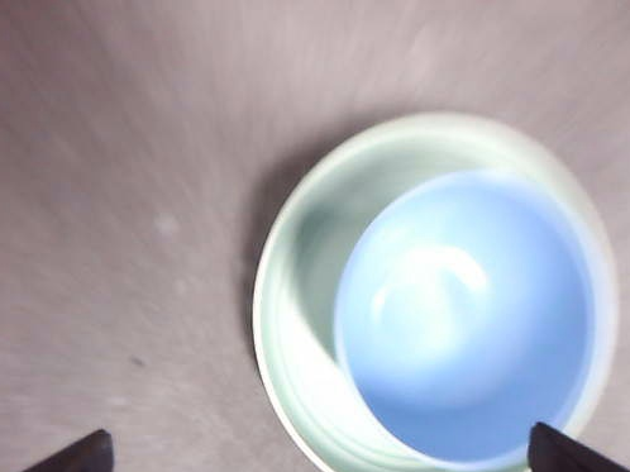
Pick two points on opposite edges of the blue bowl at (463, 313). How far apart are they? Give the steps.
True size ≈ 13.2 cm
Edges: (461, 468), (468, 172)
Apparent size = sqrt((468 - 461)^2 + (468 - 172)^2) = 296 px
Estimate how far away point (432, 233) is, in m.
0.305
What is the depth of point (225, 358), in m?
0.288
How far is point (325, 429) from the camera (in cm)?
29.0
